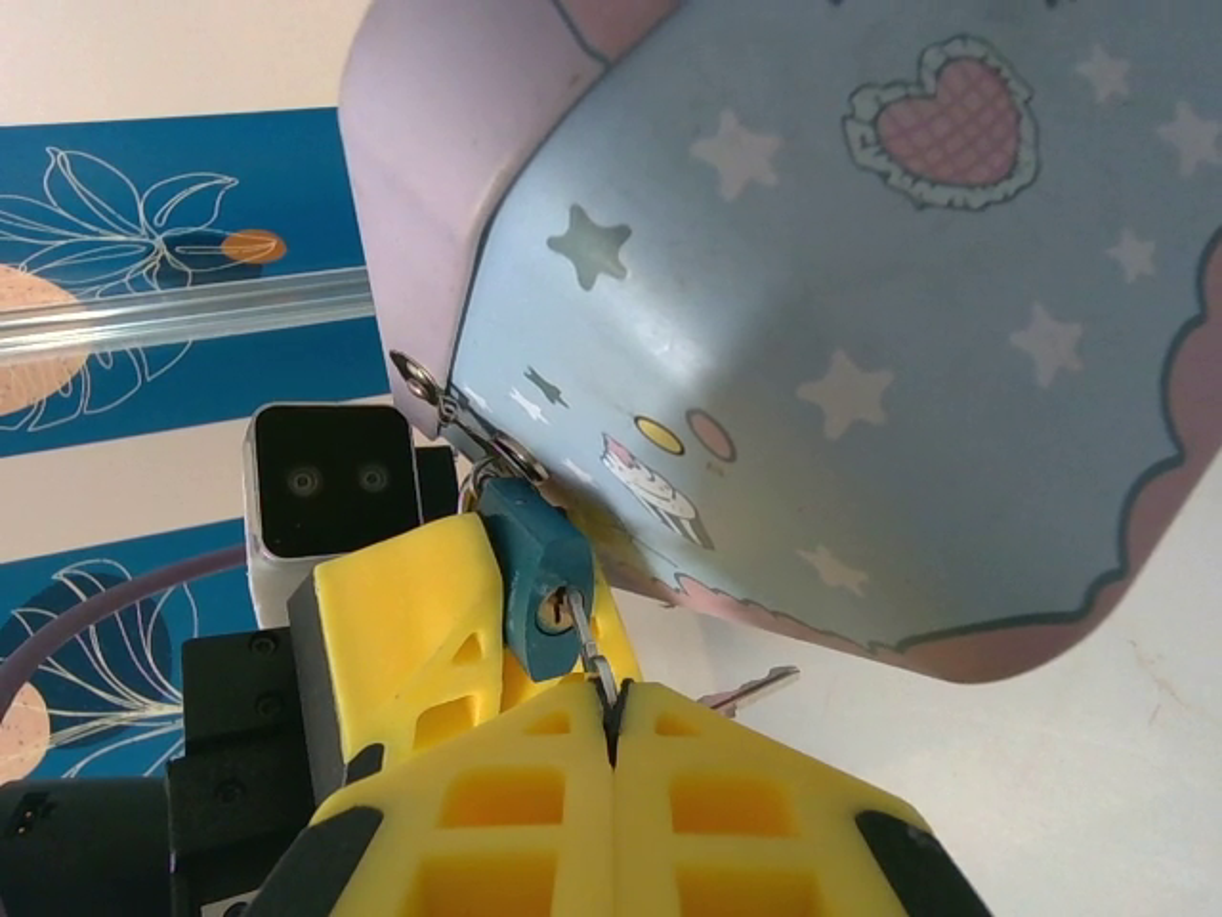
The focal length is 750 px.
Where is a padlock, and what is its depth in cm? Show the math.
Pixel: (531, 564)
Endpoints: (507, 582), (595, 565)
Span in the image = √((595 - 507)² + (582 - 565)²) = 90 px
Real span ≈ 1.4 cm
Depth = focal length × real span / span in the image = 750 × 1.4 / 90 = 11.7 cm
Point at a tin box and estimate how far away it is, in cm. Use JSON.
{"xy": [860, 344], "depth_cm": 6.0}
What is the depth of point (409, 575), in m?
0.119
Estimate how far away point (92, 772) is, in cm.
68.8
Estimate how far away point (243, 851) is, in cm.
15.1
